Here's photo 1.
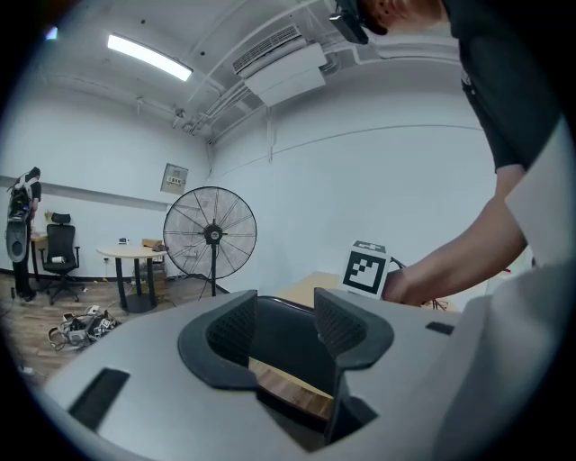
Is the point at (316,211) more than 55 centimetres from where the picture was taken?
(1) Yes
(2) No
(1)
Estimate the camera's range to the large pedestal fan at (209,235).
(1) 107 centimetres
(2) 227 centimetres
(1)
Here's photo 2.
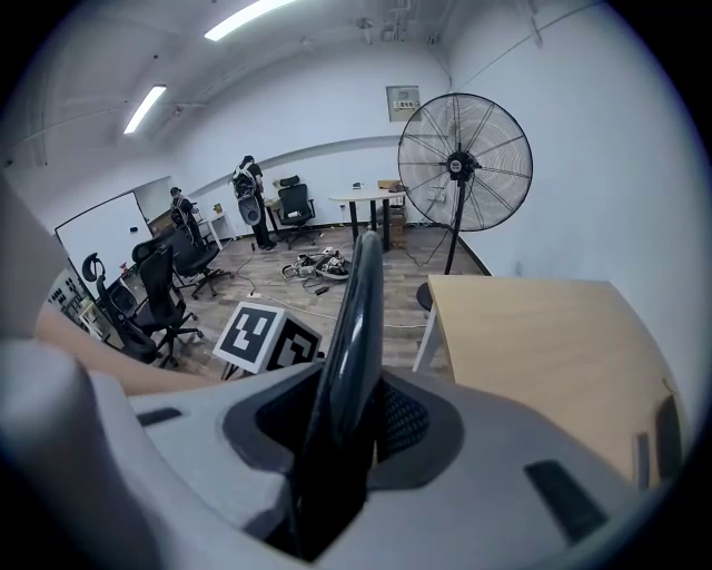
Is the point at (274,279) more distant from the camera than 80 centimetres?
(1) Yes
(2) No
(1)
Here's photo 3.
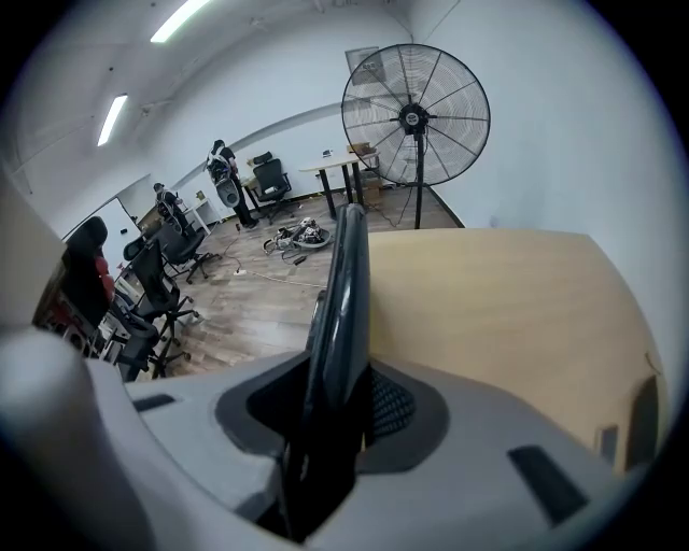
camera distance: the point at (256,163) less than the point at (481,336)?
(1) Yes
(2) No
(2)
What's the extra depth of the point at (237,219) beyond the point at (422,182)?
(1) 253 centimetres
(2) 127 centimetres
(1)
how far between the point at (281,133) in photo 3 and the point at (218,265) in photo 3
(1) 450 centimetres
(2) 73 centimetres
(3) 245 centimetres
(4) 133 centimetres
(3)
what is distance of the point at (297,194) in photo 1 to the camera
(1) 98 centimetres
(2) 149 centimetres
(2)
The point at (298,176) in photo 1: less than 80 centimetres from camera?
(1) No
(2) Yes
(1)
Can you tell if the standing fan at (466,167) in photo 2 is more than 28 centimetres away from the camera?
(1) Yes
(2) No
(1)
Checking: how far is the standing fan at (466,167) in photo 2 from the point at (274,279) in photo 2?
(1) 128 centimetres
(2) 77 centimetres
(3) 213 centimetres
(3)
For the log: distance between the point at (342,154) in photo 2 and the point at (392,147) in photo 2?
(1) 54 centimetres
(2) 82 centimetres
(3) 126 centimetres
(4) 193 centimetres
(2)
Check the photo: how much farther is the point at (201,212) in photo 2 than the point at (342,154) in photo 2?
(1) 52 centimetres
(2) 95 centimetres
(2)
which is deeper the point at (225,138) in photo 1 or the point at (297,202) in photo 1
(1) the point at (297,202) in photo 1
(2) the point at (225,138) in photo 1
(2)
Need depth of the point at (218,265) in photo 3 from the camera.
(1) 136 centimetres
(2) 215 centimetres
(2)
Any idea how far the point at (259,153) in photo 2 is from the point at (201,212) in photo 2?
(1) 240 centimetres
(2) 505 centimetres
(1)
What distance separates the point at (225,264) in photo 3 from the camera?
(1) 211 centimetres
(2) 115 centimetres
(1)
